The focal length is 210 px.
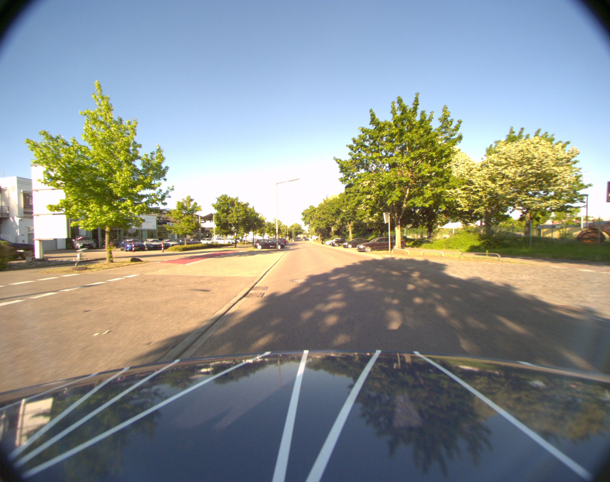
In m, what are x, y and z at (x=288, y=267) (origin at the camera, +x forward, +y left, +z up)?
(12.05, 0.97, -1.36)

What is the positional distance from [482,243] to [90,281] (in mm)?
24232

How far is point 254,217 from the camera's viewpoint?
4082 cm

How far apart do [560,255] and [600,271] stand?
5.04 metres

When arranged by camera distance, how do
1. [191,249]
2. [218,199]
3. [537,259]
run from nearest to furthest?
[537,259] < [191,249] < [218,199]

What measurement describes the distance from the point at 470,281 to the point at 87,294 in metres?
12.7

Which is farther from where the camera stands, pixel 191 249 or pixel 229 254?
pixel 191 249

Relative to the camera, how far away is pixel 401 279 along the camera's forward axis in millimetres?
8479

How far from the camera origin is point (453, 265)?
1159 cm

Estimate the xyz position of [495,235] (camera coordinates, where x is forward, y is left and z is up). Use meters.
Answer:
(19.36, -17.12, 0.67)

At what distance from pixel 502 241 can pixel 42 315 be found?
25.4 m

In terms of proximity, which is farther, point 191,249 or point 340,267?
point 191,249

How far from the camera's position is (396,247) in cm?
1893

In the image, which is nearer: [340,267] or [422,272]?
[422,272]

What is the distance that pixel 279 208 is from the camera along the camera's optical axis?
85.9 ft

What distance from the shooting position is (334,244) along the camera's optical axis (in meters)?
39.2

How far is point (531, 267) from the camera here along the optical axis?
9.70m

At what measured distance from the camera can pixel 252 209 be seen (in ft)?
133

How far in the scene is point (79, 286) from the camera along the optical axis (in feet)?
23.2

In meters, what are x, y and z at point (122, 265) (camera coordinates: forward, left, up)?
(11.72, 10.04, -1.18)

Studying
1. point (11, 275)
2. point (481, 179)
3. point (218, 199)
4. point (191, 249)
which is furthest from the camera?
point (218, 199)

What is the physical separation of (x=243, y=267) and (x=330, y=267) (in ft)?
16.1

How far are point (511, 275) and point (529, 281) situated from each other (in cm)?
99
